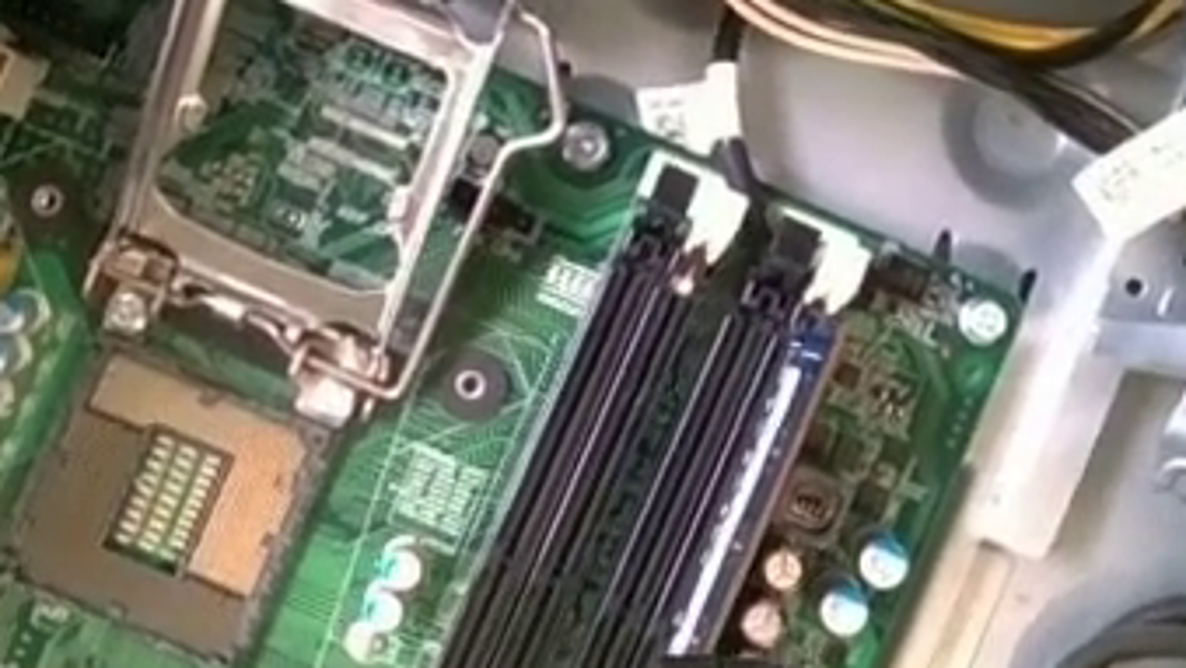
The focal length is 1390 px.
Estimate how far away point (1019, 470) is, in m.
0.237
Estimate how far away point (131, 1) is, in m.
0.223
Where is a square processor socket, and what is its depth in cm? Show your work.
Location: (169, 501)
Opposite edges: (49, 455), (284, 554)
Size in pixels = sqrt((284 - 49)^2 + (554 - 455)^2) = 255 px
Real size: about 4.1 cm
Distance from the camera = focal length * real size / size in pixels = 1390 * 4.1 / 255 = 22.3 cm
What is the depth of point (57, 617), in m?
0.223
